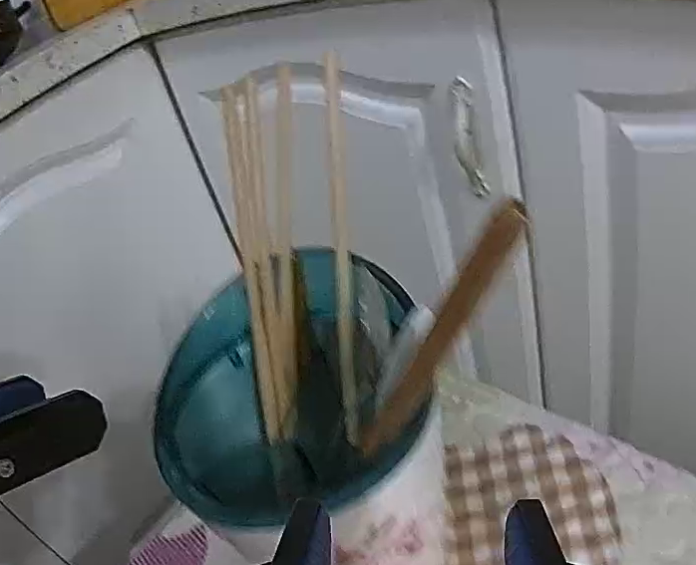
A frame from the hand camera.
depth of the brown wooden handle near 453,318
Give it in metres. 0.181 metres.
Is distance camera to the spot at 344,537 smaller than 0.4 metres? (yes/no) Yes
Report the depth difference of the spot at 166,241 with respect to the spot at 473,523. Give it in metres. Around 0.472 metres deeper.
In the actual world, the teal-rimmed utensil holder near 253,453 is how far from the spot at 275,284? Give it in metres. That's roughly 0.081 metres.
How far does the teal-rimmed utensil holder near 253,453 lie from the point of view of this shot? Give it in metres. I'd say 0.282 metres.
